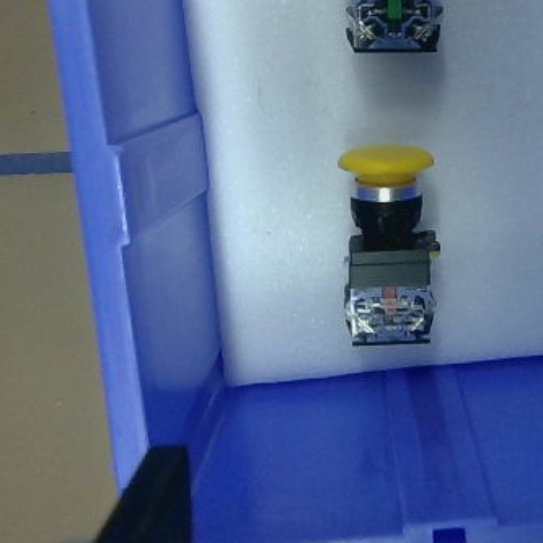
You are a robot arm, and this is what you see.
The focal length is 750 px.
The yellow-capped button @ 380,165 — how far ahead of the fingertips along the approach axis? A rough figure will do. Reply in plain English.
14 cm in the pointing direction.
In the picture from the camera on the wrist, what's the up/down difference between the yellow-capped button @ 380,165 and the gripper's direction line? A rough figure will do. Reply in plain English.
The yellow-capped button @ 380,165 is 5 cm up.
